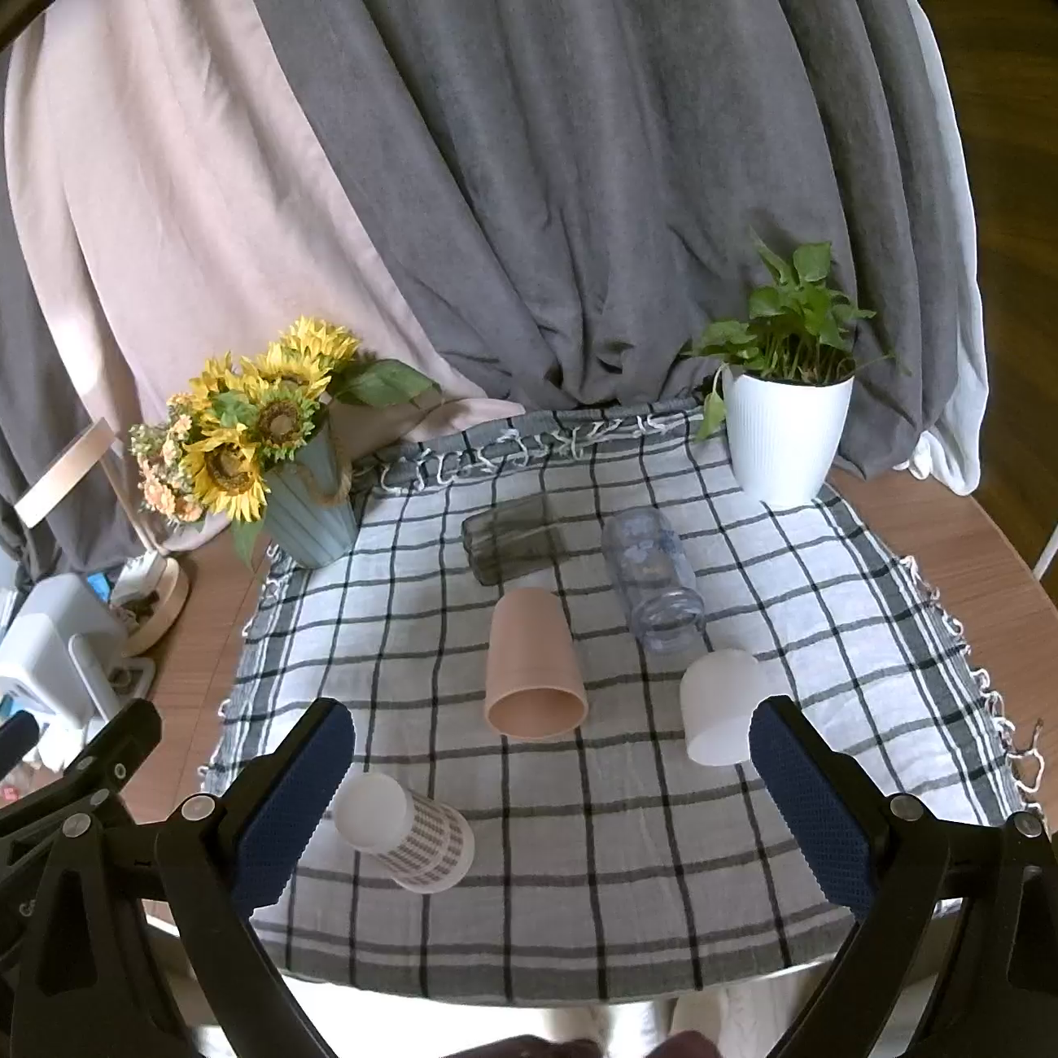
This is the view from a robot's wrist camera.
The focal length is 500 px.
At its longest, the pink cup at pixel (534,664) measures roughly 12 cm.
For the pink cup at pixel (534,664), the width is 7 cm.
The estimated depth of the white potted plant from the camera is 43 cm.
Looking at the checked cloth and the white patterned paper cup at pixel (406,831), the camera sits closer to the white patterned paper cup.
